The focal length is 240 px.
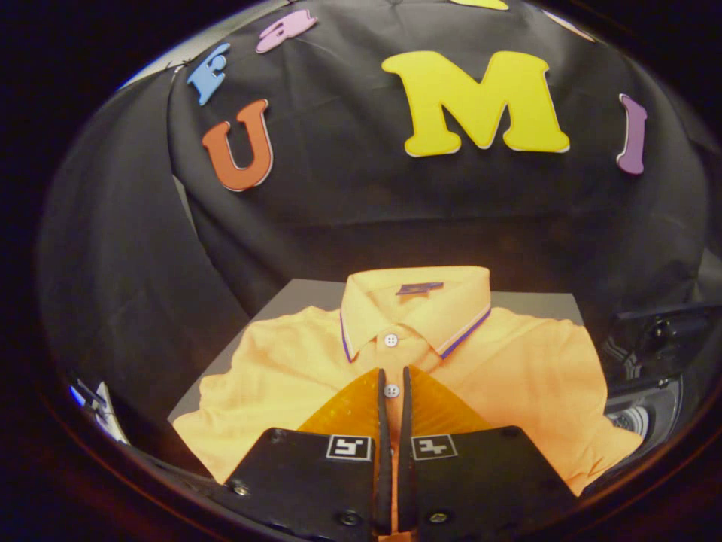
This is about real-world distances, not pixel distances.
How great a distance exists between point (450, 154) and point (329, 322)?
44.5 cm

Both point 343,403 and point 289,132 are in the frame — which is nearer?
point 343,403

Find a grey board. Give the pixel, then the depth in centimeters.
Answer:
(300, 293), 31.5 centimeters

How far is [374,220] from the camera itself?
1.931 feet

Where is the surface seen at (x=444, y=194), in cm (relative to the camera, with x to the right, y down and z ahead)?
(18.0, -19.8, 49.4)

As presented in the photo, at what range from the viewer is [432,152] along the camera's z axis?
0.434 m

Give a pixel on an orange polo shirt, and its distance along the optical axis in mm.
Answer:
(511,369), 131 mm

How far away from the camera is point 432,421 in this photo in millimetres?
79

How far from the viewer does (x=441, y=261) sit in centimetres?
60.9

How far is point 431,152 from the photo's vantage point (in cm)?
43.4

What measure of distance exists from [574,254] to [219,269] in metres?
1.215

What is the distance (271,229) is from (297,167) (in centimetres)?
24.1

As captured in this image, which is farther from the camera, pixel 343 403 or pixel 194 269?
pixel 194 269

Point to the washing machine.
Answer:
(643, 411)

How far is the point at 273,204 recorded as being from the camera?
25.57 inches

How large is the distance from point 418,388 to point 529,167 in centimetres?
54.0

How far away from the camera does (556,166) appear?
353 millimetres

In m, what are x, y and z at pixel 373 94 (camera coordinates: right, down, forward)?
(0.005, -0.435, 0.383)

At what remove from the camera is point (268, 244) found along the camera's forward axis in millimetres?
746

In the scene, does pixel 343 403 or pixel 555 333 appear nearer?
pixel 343 403
